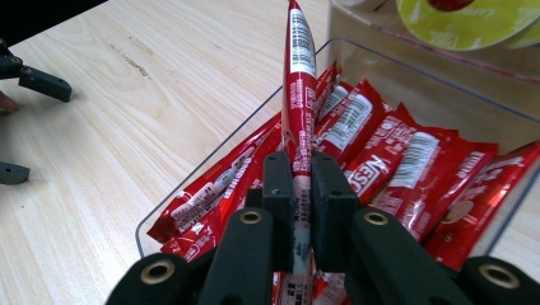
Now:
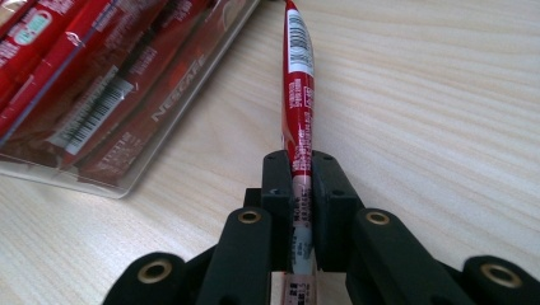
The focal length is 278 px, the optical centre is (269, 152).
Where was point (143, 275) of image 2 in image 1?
on the gripper
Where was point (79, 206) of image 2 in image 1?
out of view
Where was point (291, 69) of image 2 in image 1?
moved
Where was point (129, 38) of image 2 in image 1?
out of view
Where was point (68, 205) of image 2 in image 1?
out of view
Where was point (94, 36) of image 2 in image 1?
out of view
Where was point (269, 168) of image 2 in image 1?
on the gripper
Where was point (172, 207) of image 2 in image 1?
out of view
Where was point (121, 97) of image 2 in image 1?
out of view
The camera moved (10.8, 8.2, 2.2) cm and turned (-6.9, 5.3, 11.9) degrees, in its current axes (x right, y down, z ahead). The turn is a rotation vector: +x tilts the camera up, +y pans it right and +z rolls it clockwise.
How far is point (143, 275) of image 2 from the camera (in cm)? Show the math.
Same point in image 1: it moves with the camera, so can't triangulate
Depth ≈ 5.3 cm
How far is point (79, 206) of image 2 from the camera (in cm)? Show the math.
Same point in image 1: out of view, so can't triangulate
Depth ≈ 13.4 cm
